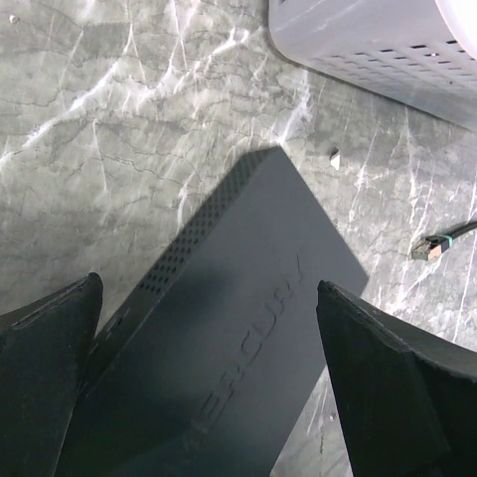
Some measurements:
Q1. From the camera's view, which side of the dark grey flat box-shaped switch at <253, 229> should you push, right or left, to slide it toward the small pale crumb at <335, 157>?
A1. left

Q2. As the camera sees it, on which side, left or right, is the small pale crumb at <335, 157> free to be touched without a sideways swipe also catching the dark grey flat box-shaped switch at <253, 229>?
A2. right

